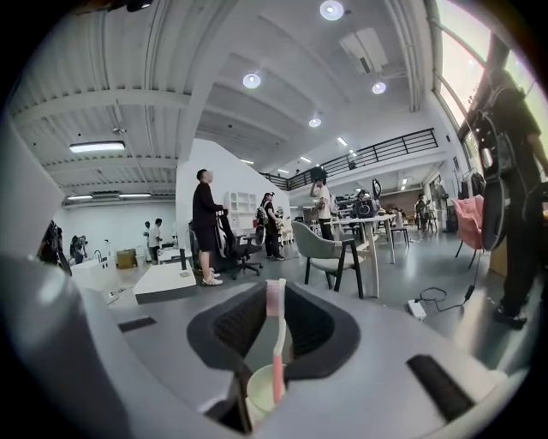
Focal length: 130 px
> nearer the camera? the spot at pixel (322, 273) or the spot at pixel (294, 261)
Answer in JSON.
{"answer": "spot at pixel (322, 273)"}
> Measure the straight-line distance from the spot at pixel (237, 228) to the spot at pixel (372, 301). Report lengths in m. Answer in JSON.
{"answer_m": 3.57}
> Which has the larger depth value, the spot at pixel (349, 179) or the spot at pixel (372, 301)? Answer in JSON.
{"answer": "spot at pixel (349, 179)"}
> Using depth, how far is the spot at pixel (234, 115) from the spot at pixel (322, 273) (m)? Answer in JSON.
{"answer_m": 7.10}
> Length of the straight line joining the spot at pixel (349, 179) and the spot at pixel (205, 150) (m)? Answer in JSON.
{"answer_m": 5.66}
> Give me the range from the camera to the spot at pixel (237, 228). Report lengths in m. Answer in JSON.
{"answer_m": 3.79}
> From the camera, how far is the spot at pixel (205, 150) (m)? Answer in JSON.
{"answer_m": 3.32}
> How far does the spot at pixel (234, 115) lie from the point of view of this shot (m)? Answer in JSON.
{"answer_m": 4.98}
